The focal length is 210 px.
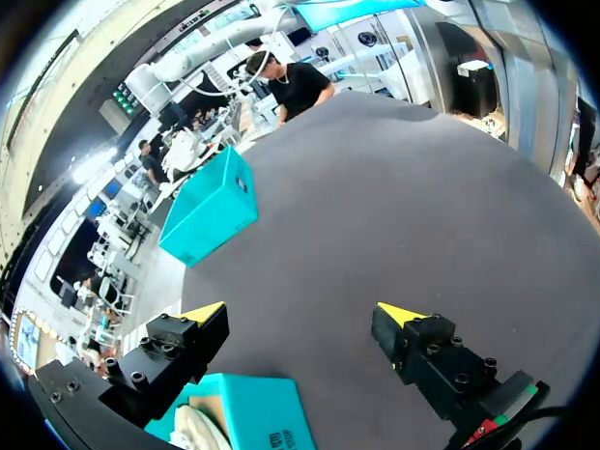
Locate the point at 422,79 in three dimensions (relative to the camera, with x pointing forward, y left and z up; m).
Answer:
(1.341, -1.188, 1.427)

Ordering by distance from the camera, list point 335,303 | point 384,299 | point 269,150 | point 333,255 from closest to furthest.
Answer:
1. point 384,299
2. point 335,303
3. point 333,255
4. point 269,150

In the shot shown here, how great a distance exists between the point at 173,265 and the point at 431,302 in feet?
10.312

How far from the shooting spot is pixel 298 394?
0.742 ft

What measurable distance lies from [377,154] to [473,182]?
253 millimetres

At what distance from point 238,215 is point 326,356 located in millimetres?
408

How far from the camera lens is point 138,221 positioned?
4.349m

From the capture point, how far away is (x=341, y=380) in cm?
21.8

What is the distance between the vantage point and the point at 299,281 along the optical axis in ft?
1.191

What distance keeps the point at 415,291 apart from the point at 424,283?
0.68 inches

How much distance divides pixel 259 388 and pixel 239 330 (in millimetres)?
188

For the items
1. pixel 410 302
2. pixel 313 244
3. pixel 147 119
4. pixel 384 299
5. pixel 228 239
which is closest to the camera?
pixel 410 302

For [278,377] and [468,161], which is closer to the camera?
[278,377]

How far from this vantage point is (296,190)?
54.7 centimetres

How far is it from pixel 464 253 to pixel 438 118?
0.436 m

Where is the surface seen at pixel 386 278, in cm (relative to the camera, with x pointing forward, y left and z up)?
(28.2, -13.1, -8.1)

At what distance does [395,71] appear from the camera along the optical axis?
4.858 feet

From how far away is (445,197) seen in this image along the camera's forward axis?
30.1 centimetres

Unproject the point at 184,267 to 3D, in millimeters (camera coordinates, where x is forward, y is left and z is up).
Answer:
(2307, 1504, -550)

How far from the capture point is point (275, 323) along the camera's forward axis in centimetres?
33.1

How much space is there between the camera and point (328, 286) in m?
0.326

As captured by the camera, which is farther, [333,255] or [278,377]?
[333,255]

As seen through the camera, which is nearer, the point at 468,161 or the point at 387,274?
the point at 387,274
